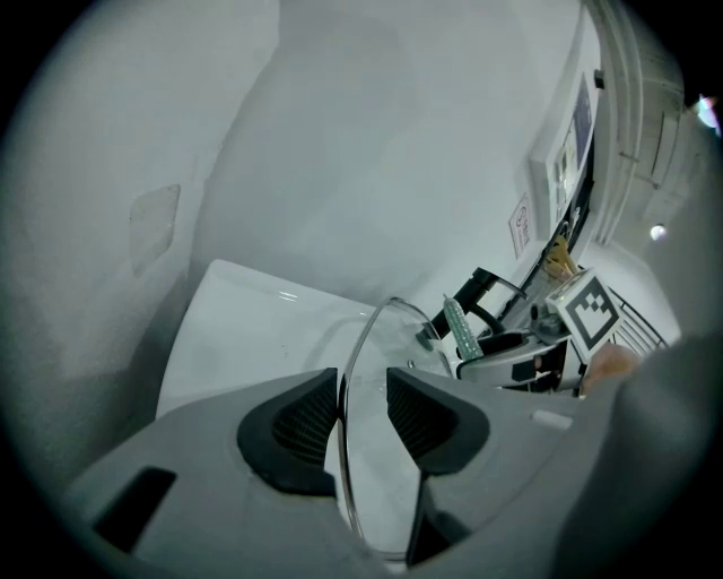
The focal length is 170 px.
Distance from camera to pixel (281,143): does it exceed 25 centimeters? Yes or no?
No
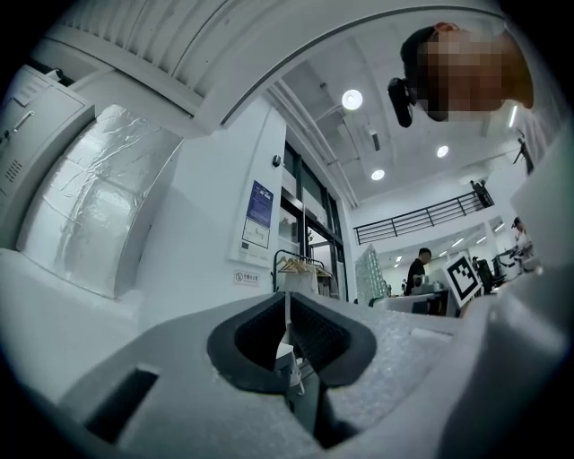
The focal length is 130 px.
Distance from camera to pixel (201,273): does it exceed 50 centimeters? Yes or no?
Yes
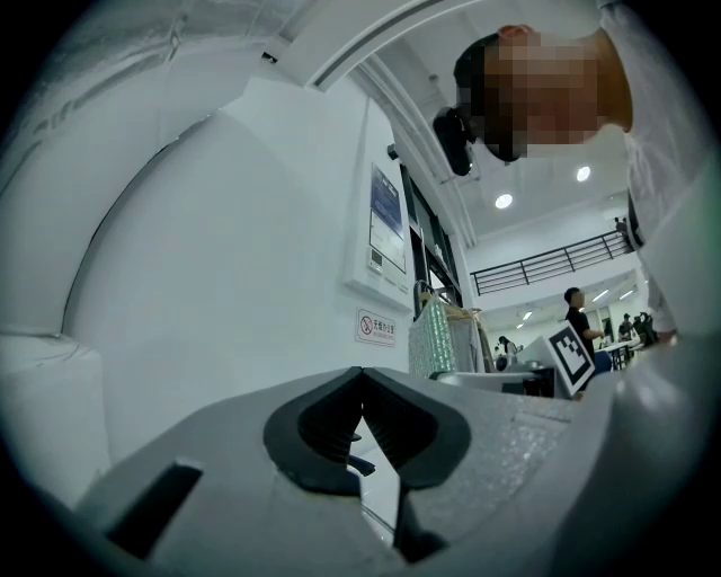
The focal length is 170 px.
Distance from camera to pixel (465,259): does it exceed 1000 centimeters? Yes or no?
No
